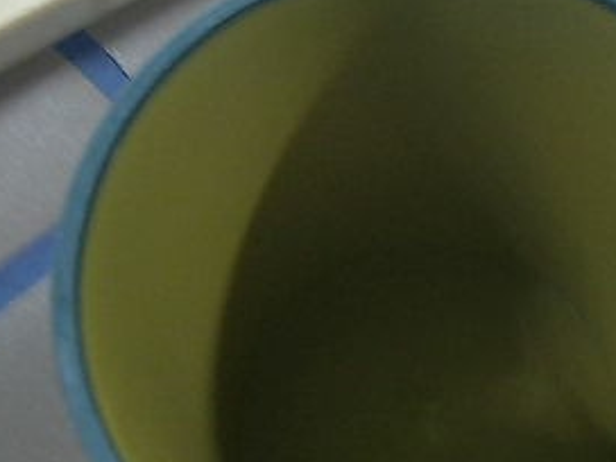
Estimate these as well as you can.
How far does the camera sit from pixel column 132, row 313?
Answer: 0.128 m
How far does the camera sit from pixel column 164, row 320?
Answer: 0.142 m
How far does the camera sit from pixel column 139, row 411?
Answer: 0.121 m
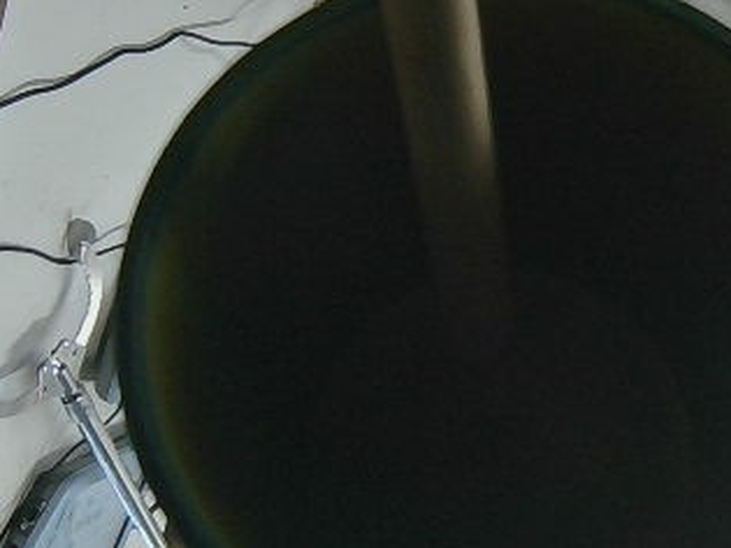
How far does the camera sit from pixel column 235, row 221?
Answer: 0.129 m
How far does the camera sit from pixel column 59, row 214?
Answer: 0.806 m
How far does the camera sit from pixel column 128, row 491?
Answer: 1.031 m
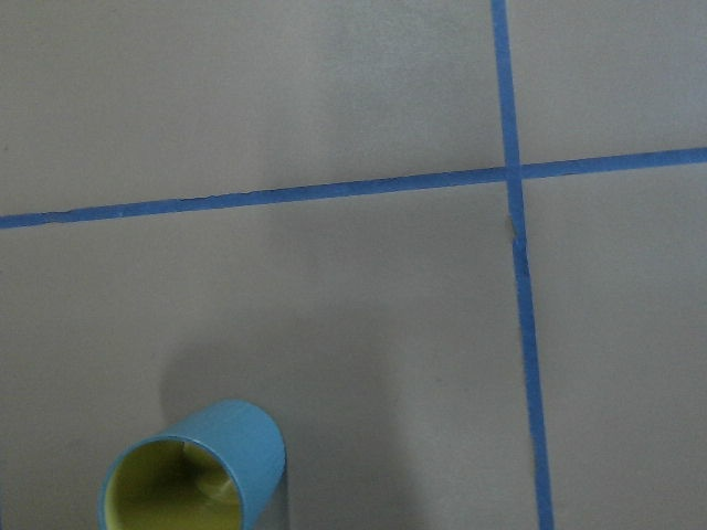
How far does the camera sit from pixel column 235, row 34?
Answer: 0.379 m
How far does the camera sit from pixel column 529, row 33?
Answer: 0.355 m
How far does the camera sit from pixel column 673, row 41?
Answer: 0.343 m
